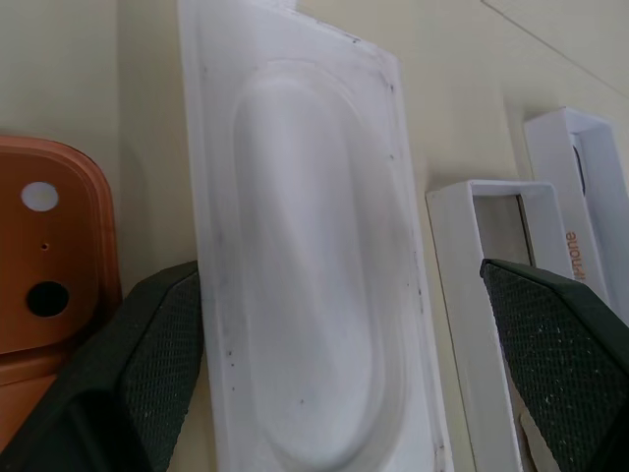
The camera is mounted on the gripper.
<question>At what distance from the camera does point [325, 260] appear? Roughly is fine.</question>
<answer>12 centimeters</answer>
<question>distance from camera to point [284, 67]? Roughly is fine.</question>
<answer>12 centimeters</answer>
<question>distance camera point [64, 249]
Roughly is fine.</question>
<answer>8 centimeters</answer>
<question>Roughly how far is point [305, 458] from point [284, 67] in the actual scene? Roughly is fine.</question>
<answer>11 centimeters</answer>
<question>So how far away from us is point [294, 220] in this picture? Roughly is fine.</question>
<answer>11 centimeters</answer>
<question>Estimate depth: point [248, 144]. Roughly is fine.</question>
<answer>11 centimeters</answer>
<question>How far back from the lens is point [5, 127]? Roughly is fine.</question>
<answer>9 centimeters</answer>
